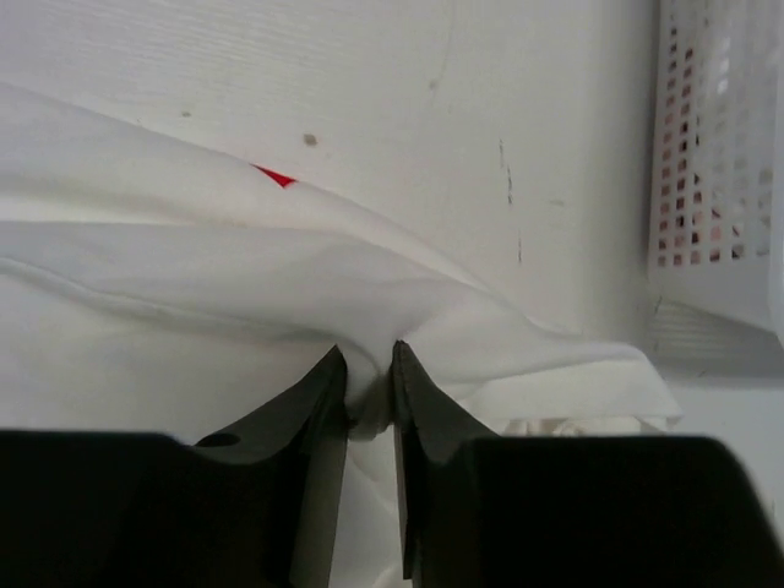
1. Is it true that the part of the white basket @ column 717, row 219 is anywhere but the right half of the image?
no
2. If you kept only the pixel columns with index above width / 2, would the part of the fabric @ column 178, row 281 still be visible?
no
